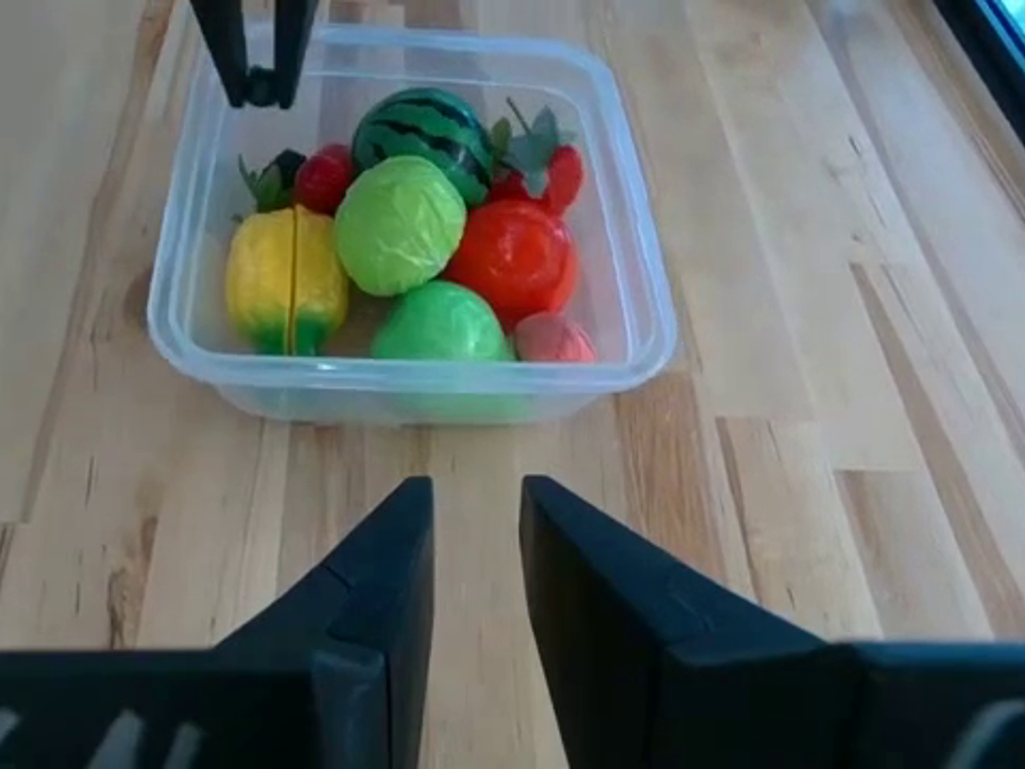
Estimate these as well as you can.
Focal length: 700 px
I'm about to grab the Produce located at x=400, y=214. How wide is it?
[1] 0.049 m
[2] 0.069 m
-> [1] 0.049 m
